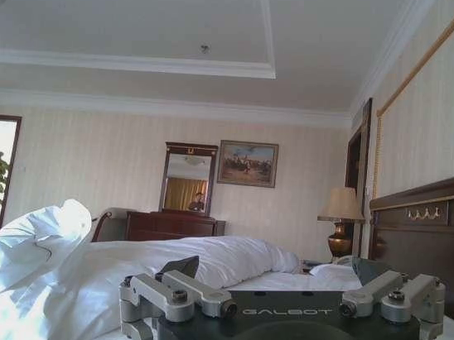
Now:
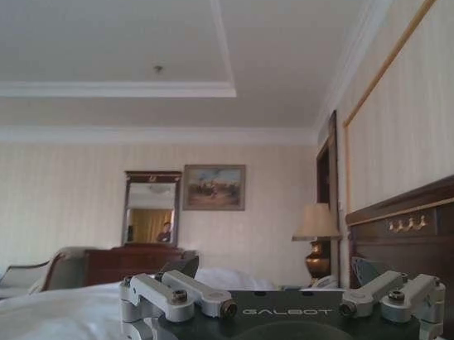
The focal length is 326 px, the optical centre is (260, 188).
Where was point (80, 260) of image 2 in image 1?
[124, 221]
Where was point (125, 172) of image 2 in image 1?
[166, 143]
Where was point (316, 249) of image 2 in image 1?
[339, 229]
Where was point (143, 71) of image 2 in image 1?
[190, 50]
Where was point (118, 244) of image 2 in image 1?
[156, 209]
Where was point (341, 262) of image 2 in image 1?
[362, 244]
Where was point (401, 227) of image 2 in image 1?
[418, 215]
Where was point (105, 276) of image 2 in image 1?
[144, 237]
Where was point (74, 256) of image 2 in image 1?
[119, 216]
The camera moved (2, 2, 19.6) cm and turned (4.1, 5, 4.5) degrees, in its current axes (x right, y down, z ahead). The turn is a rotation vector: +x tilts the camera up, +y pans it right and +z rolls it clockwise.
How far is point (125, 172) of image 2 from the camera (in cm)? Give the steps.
Same point in image 1: (166, 143)
Lens distortion: small
Corrected for the turn = (166, 143) rotated by (-4.1, -5, -4.5) degrees = (133, 174)
Parallax in x = 133 - 125 = 8 px, too small to triangulate
Depth by eye ≈ 408.2 cm
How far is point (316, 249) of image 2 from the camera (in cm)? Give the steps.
Same point in image 1: (339, 229)
Lens distortion: small
Corrected for the turn = (339, 229) rotated by (-4.1, -5, -4.5) degrees = (314, 247)
Parallax in x = 314 - 316 = -2 px, too small to triangulate
Depth by eye ≈ 273.1 cm
